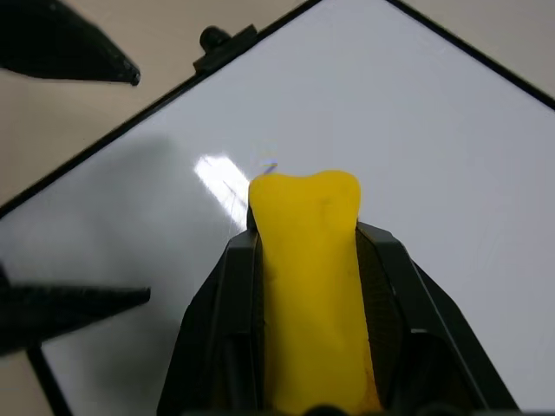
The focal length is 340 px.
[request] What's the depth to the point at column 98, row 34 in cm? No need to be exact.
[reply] 9 cm.
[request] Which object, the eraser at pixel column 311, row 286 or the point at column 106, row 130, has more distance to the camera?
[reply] The point at column 106, row 130.
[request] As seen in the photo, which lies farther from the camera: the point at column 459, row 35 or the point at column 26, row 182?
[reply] The point at column 459, row 35.
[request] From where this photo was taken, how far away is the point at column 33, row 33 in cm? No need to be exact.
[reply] 9 cm.
